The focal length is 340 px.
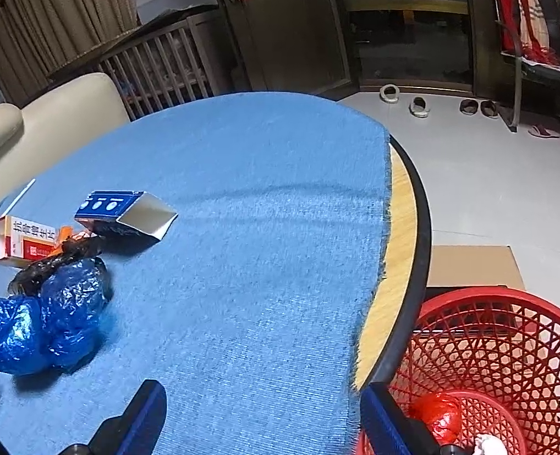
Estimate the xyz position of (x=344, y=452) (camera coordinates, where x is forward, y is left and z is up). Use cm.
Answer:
(13.9, -3.4, -11.0)

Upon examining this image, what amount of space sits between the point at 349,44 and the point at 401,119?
29.85 inches

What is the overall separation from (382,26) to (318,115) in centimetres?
231.7

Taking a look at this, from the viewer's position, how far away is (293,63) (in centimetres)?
193.7

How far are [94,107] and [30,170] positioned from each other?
0.943 ft

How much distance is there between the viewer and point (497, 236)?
3.455 ft

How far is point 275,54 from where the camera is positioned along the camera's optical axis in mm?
1825

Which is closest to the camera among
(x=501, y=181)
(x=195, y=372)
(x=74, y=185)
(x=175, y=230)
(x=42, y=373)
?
(x=195, y=372)

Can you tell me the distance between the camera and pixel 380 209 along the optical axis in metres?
0.279

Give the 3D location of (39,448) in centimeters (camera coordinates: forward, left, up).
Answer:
(15.8, 17.5, -15.0)

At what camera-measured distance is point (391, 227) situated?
26.0 centimetres

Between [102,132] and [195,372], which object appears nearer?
[195,372]

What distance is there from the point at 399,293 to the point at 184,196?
0.844 ft

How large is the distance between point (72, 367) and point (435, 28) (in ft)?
9.233

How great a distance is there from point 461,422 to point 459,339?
10.0cm

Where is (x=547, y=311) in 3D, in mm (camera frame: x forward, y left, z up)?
(221, -235, -57)

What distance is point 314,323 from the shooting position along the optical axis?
8.09 inches

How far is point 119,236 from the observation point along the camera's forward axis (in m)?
0.323

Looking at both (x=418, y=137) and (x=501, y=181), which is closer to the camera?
(x=501, y=181)

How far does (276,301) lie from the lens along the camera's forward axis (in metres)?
0.226

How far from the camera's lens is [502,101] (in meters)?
1.935

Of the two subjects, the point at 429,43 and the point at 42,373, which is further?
the point at 429,43

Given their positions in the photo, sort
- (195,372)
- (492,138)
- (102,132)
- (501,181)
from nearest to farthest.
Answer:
(195,372) < (102,132) < (501,181) < (492,138)
